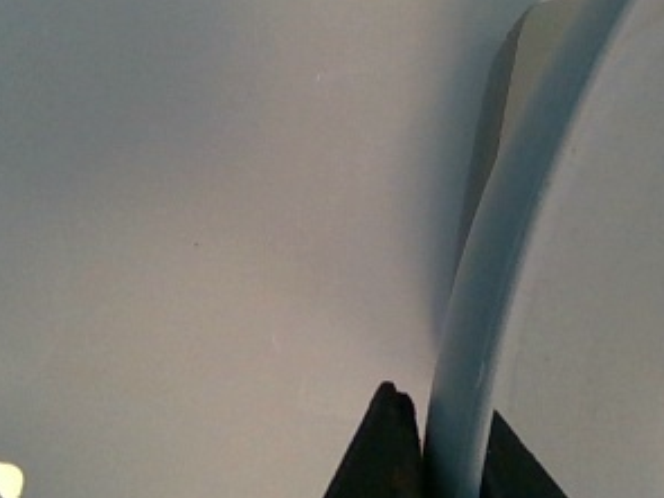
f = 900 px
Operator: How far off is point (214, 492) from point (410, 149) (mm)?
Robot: 206 millimeters
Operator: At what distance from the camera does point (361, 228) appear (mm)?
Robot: 469 millimeters
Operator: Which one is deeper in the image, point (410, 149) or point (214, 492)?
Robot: Point (410, 149)
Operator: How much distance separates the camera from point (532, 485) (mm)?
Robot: 81 millimeters
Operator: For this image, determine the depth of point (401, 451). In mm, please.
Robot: 84 millimeters
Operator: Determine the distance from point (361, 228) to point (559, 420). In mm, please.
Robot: 350 millimeters
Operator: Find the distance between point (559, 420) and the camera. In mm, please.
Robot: 121 millimeters
